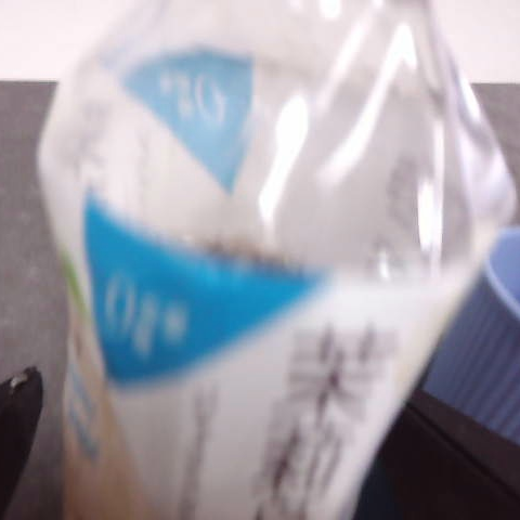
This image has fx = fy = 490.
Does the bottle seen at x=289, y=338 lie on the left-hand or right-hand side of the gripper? right
